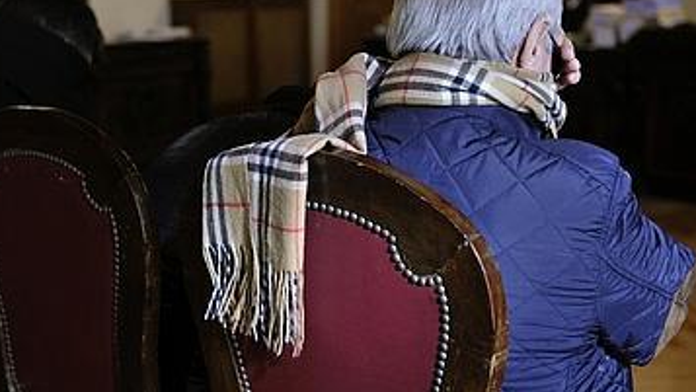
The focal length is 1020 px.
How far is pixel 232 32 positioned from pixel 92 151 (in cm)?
577

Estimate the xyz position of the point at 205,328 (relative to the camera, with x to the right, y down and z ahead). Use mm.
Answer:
(-149, 138, 1059)

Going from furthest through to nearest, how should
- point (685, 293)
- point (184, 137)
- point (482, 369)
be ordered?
point (184, 137)
point (685, 293)
point (482, 369)

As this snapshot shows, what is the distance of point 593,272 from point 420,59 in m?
0.27

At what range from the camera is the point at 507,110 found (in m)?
1.03

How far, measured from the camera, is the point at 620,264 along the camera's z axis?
1026 millimetres

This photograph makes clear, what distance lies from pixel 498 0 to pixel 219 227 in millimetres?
366

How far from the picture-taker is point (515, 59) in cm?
108

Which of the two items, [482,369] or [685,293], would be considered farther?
[685,293]

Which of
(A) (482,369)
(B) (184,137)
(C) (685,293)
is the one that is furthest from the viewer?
(B) (184,137)

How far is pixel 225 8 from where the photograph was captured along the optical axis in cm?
669

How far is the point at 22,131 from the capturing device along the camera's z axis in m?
1.19

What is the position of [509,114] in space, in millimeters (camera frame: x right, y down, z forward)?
(163, -83, 1027)

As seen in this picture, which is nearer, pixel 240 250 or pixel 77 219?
pixel 240 250

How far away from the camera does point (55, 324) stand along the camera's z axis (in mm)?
1258

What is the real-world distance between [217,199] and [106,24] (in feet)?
18.1

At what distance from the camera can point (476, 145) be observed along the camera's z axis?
3.20 feet

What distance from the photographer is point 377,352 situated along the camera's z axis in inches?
37.2

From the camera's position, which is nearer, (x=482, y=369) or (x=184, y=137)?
(x=482, y=369)

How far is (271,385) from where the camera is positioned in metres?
1.04

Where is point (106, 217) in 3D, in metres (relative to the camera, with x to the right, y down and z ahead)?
(-0.27, 0.02, 1.13)

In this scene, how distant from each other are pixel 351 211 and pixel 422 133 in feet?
0.45

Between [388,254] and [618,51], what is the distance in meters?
3.94
